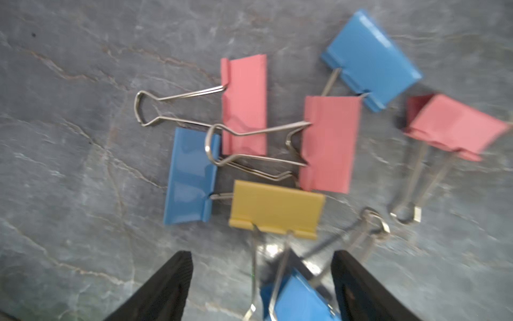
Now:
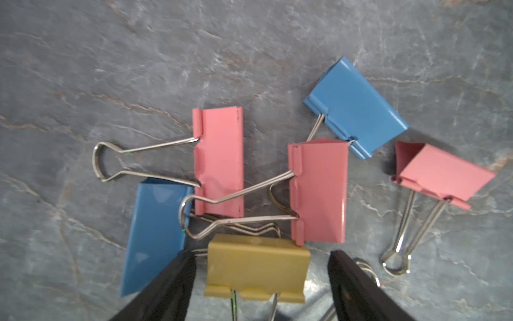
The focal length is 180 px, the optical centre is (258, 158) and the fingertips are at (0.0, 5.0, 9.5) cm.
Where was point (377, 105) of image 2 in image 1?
[391, 56]
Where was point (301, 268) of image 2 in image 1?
[315, 210]
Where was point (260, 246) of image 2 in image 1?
[280, 187]
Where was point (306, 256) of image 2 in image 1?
[320, 199]
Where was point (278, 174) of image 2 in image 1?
[294, 122]
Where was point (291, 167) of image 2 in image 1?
[306, 117]
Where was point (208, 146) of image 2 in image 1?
[234, 94]
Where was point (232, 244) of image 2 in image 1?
[255, 183]
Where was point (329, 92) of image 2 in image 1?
[346, 46]
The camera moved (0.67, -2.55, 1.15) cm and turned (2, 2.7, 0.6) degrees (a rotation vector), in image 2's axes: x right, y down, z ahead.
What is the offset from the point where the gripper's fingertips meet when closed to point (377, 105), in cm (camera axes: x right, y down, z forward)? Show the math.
Same point in image 1: (391, 56)
Lens distortion: small
Without the rotation = (391, 56) rotated by (-2, -2.7, -0.6) degrees = (375, 66)
Shift in y = 66 - 105 = -39 px
Pixels from centre = 66 - 158 = -92 px
Depth = (focal length * move down - pixels from centre * move ahead) / shift = (180 * (-2.55) - (-92) * 1.15) / (-39) = (-459 - (-105.8)) / (-39) = -353.2 / (-39) = 9.1 cm
Right of the camera ~ 6.0 cm
Down from the camera ~ -2.5 cm
From the fingertips = (right, down, depth) - fingertips = (6.0, -2.5, 9.1) - (0.0, 5.0, 9.5) = (6.0, -7.5, -0.4) cm
If I closed now, would that point be between the fingertips? no
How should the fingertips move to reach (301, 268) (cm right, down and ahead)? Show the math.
Same point in image 1: (315, 210)
Lens distortion: small
Without the rotation = (315, 210) rotated by (-2, -2.7, -0.6) degrees = (307, 216)
Shift in y = 216 - 268 = -52 px
Pixels from centre = 216 - 158 = 58 px
Depth = (focal length * move down - pixels from centre * move ahead) / shift = (180 * (-2.55) - 58 * 1.15) / (-52) = (-459 - 66.7) / (-52) = -525.7 / (-52) = 10.1 cm
Right of the camera ~ 2.4 cm
Down from the camera ~ 5.8 cm
From the fingertips = (right, down, depth) - fingertips = (2.4, 5.8, 10.1) - (0.0, 5.0, 9.5) = (2.4, 0.8, 0.6) cm
If I closed now, would that point be between the fingertips? maybe
